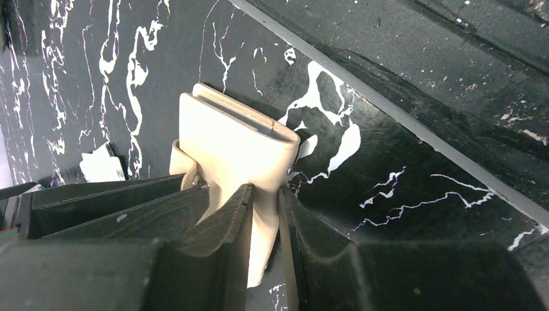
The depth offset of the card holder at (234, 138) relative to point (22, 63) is -19.8 cm.
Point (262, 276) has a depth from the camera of 17.6 cm.
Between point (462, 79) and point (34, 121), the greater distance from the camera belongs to point (34, 121).
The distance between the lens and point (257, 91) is 14.2 cm.
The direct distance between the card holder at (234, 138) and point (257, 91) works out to 2.7 cm.
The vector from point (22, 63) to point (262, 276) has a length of 39.1 cm.
